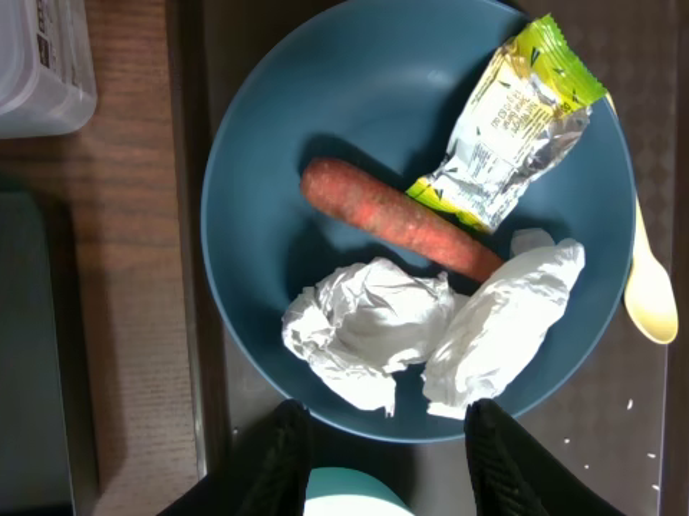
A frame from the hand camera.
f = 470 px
Q: quick q: the surface at (157, 327) under 0.4 metres from the cam? (yes/no)
A: Yes
Q: How much distance lies between the surface at (566, 68) and the surface at (157, 327), point to point in meters?
A: 0.226 metres
Q: Answer this for the image: the surface at (564, 406) closer to the camera than the surface at (260, 52)? (yes/no)
A: No
Q: Judging from the image, how far is the surface at (260, 52) from the surface at (564, 406) in meters?
A: 0.266 metres
Q: Less than 0.4 metres from the camera: is that where the surface at (573, 222) is? (yes/no)
A: Yes
